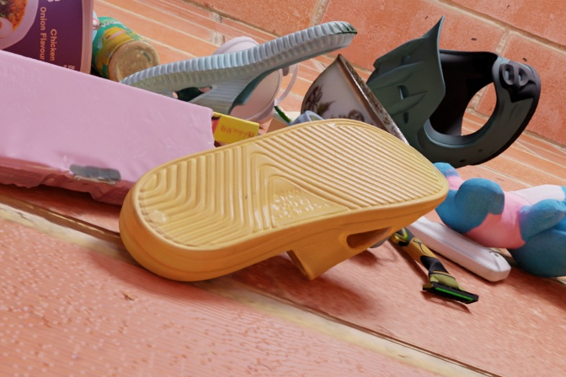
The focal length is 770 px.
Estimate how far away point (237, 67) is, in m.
0.810
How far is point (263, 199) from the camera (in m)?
0.507
